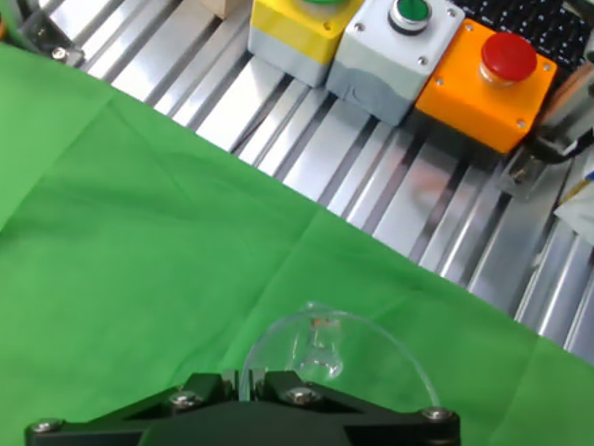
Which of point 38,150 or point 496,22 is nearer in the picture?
point 38,150

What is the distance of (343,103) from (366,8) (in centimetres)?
8.3

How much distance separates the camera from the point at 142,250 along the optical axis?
430 millimetres

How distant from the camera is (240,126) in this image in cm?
48.2

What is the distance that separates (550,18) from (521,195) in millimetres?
174

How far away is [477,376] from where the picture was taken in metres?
0.436

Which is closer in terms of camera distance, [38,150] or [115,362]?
[115,362]

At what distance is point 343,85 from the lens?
1.608 ft

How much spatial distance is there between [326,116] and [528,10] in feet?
0.706

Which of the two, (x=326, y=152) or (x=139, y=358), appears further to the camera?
(x=326, y=152)

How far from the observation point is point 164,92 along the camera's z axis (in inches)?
18.96

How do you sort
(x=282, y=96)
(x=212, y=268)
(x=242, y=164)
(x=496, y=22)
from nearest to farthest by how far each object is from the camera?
(x=212, y=268)
(x=242, y=164)
(x=282, y=96)
(x=496, y=22)

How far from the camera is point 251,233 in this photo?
0.448 m

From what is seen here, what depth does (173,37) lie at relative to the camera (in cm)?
50.3

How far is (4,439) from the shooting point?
1.224ft

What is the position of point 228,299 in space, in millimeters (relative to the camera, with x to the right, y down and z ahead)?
(-48, 54, 427)

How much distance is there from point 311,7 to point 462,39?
11.6 cm

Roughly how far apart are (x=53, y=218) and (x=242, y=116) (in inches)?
6.50

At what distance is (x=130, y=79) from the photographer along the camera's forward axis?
481 millimetres

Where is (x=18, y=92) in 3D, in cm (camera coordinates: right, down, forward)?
(-21.3, -10.0, 45.4)

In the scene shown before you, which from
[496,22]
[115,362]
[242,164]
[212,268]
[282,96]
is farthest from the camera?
[496,22]

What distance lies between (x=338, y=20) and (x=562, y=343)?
286 millimetres

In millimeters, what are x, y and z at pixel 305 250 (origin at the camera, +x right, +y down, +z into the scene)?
(6, 20, 449)
